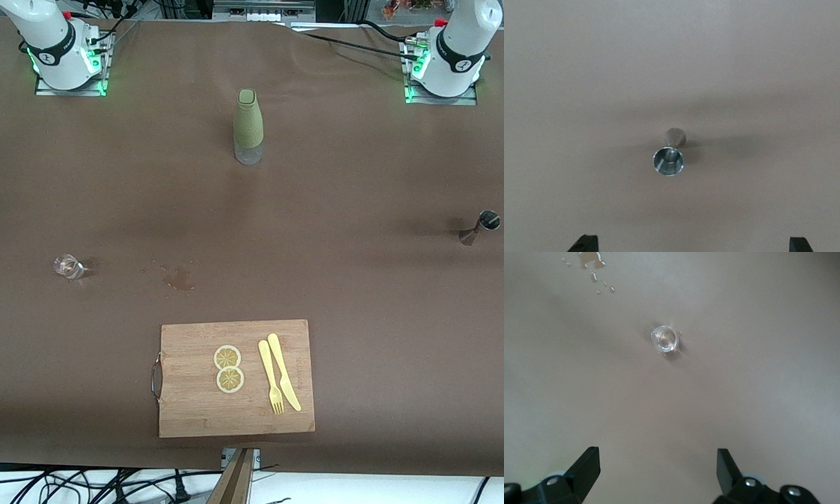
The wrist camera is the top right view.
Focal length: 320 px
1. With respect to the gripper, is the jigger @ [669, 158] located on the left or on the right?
I'd say left.
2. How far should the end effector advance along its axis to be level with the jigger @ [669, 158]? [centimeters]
35 centimeters more.
